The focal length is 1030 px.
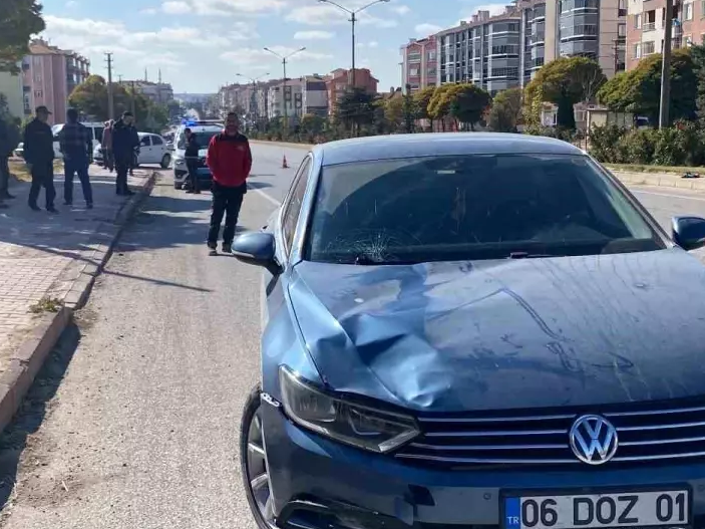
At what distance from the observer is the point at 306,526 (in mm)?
3406

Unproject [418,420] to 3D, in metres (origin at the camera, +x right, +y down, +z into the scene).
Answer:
(0.21, 0.48, 3.22)

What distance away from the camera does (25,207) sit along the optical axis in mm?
20190

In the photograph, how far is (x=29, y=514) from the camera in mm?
4629

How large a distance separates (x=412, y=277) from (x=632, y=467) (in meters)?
1.34

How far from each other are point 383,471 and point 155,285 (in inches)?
338

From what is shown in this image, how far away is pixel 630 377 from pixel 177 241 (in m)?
13.2

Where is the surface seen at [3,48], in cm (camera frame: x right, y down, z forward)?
(-1229, -760, 3607)

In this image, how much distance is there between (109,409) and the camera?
6.34m

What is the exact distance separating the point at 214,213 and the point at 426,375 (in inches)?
418

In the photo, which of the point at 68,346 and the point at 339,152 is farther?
the point at 68,346

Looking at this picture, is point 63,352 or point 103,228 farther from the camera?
point 103,228

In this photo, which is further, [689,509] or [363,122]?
[363,122]

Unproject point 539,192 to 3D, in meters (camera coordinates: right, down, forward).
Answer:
(0.89, -0.35, 4.99)

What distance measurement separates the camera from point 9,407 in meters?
6.07

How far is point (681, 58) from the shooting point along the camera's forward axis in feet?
202

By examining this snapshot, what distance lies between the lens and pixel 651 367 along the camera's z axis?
3349mm

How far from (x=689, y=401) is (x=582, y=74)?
218ft

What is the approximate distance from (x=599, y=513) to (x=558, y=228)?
1.91 metres

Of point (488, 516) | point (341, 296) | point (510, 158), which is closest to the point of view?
point (488, 516)

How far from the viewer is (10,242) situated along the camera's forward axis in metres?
14.3

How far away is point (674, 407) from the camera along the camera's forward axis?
323 cm

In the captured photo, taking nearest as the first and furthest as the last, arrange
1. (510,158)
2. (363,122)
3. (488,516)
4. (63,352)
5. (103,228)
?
(488,516)
(510,158)
(63,352)
(103,228)
(363,122)
